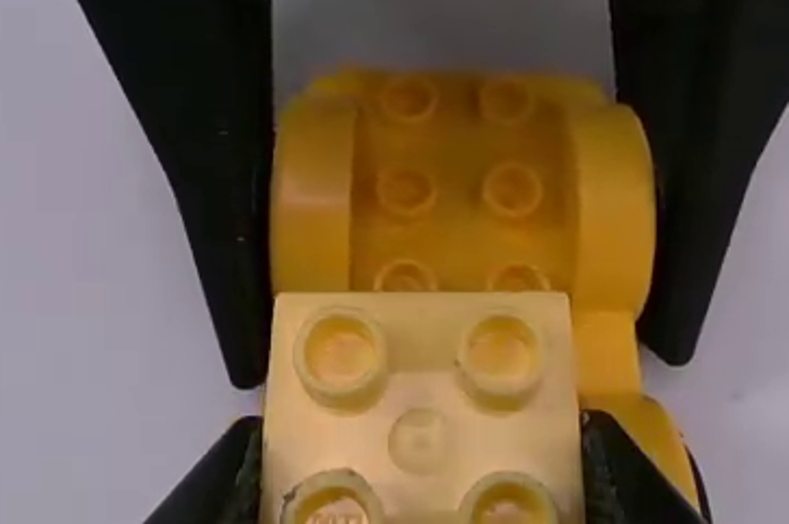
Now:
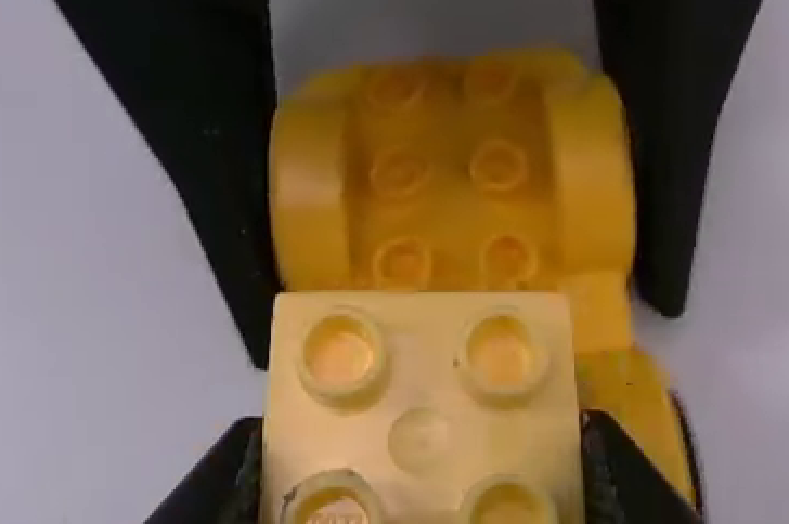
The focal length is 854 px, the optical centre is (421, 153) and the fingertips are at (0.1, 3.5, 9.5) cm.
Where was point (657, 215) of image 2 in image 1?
[678, 255]
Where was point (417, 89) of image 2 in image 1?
[431, 102]
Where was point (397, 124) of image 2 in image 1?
[408, 137]
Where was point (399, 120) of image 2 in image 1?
[411, 132]
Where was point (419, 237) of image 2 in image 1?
[425, 258]
